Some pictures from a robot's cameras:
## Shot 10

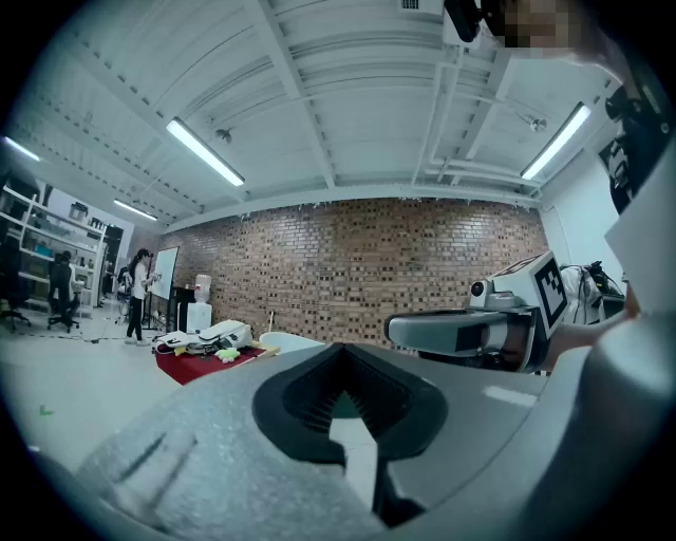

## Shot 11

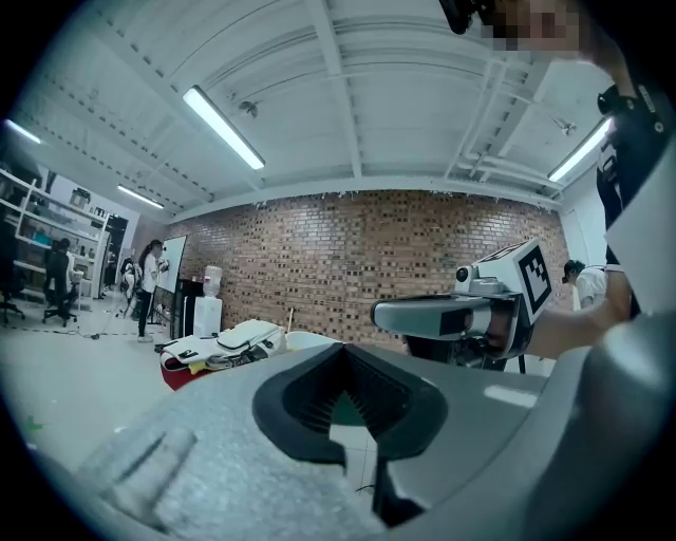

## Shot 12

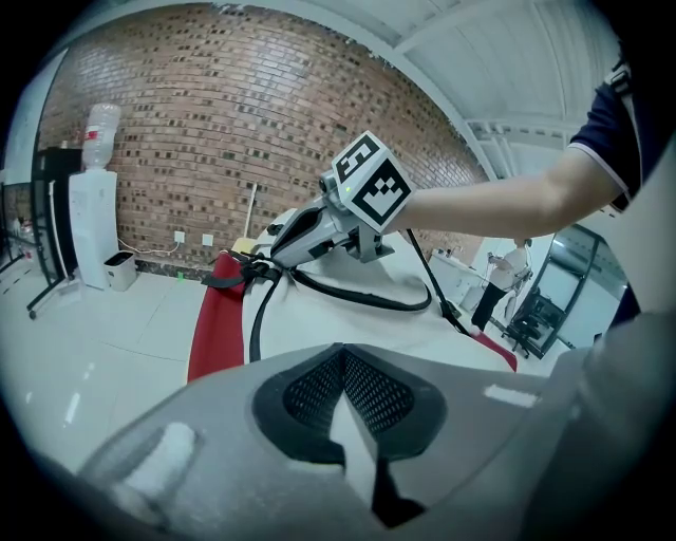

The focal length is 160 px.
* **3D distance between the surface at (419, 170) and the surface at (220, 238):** 2.0 m.
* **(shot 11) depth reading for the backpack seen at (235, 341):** 0.6 m.
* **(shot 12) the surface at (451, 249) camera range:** 2.3 m.
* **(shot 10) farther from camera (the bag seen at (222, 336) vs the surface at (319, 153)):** The surface at (319, 153).
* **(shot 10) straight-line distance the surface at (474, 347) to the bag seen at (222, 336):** 1.1 m.
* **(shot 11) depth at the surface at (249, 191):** 2.4 m.
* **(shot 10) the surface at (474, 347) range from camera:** 0.1 m.
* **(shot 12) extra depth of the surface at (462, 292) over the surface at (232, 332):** 1.9 m.
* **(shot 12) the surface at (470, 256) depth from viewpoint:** 2.7 m.
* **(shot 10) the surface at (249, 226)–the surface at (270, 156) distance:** 1.1 m.
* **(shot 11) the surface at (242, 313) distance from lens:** 2.0 m.
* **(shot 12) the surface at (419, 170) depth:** 1.4 m.
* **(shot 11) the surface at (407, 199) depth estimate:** 1.8 m.
